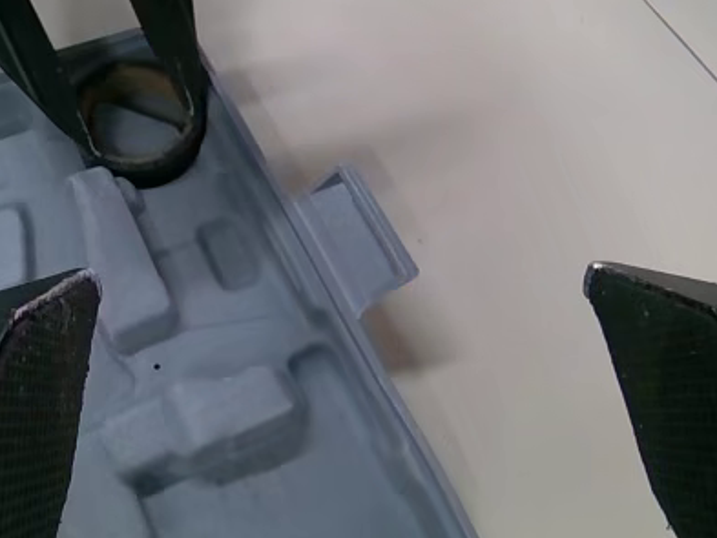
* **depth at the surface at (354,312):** 20 centimeters.
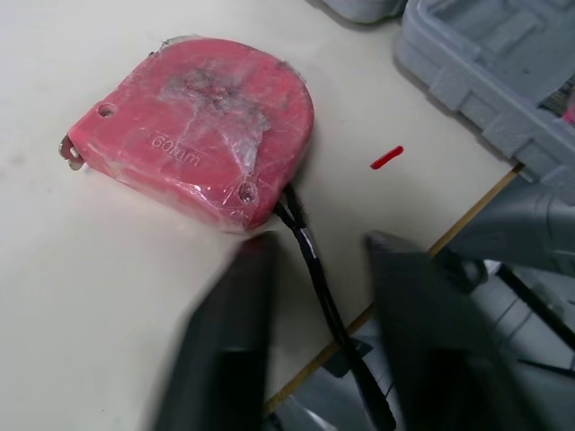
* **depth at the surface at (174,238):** 10 centimeters.
